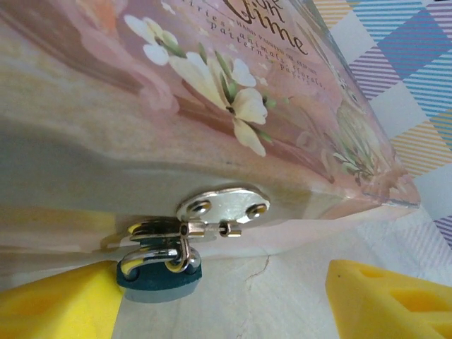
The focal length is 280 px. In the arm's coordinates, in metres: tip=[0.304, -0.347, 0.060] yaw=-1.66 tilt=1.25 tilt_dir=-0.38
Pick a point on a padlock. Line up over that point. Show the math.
Padlock: pixel (159, 276)
Where the gripper would land: (162, 300)
Gap right in the picture ≈ -0.023 m
Gap up in the picture ≈ -0.005 m, ignoring height (the point only appears above the landing spot because of the viewpoint)
Picture right, in the arm's axes = (cos(yaw), sin(yaw)) = (cos(-1.66), sin(-1.66)) = (-0.089, -0.996)
Picture up, in the arm's axes = (-sin(yaw), cos(yaw)) = (0.996, -0.089)
Move = gap right × picture right + gap up × picture up = -0.023 × (-0.089, -0.996) + (-0.005) × (0.996, -0.089) = (-0.003, 0.023) m
New position = tip + move = (0.304, -0.347) + (-0.003, 0.023) = (0.301, -0.324) m
Distance to move = √((-0.003)² + 0.023²) = 0.023 m
Lined up before the move (within 0.02 m)? 0.023 ≥ 0.02, so no
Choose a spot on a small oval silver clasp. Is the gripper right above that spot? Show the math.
Small oval silver clasp: pixel (222, 204)
Where the gripper would land: (162, 300)
Gap right in the picture ≈ -0.029 m, ignoring height (the point only appears right of the landing spot because of the viewpoint)
Gap up in the picture ≈ 0.000 m
Picture right, in the arm's axes = (cos(yaw), sin(yaw)) = (cos(-1.66), sin(-1.66)) = (-0.089, -0.996)
Picture up, in the arm's axes = (-sin(yaw), cos(yaw)) = (0.996, -0.089)
Move = gap right × picture right + gap up × picture up = -0.029 × (-0.089, -0.996) + 0.000 × (0.996, -0.089) = (0.003, 0.029) m
New position = tip + move = (0.304, -0.347) + (0.003, 0.029) = (0.307, -0.318) m
Distance to move = √(0.003² + 0.029²) = 0.029 m
Lined up (within 0.02 m)? 0.029 ≥ 0.02, so no
